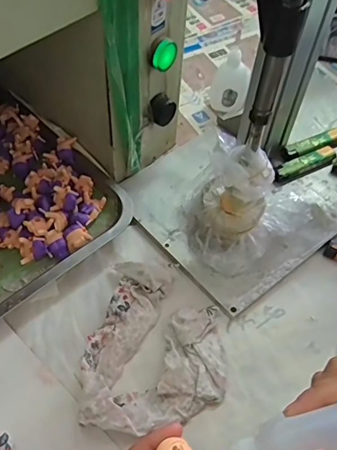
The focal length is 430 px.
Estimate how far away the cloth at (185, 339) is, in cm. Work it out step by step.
Opposite edges: (141, 263), (141, 436)
True size: about 15.6 cm
Size in pixels = 436 - 263 = 173 px
Distance from the camera = focal length * true size / size in pixels = 430 * 15.6 / 173 = 38.8 cm
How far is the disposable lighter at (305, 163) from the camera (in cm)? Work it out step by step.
Opposite edges: (275, 178), (336, 152)
True size: about 7.7 cm
Size in pixels = sqrt((336 - 275)^2 + (178 - 152)^2) = 66 px
Distance from the camera = focal length * true size / size in pixels = 430 * 7.7 / 66 = 50.2 cm
